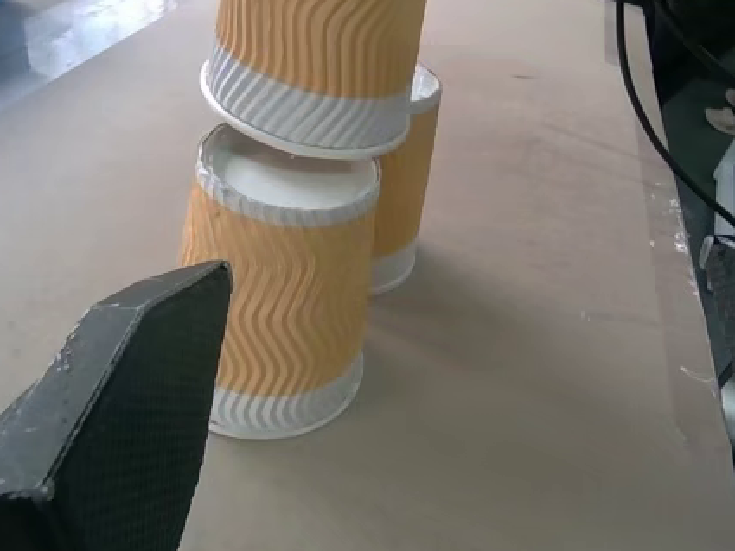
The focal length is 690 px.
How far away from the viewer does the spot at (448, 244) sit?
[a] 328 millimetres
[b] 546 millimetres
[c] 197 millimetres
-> [a]
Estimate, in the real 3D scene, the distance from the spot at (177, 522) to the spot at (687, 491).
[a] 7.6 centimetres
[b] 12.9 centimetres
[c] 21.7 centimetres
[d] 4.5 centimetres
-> [c]
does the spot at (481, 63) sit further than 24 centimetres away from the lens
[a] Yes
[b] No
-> [a]
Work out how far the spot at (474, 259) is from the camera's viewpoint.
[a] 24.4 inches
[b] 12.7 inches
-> [b]
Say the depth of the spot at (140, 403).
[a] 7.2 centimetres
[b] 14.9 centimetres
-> [a]
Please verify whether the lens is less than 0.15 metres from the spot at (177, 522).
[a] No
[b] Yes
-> [b]
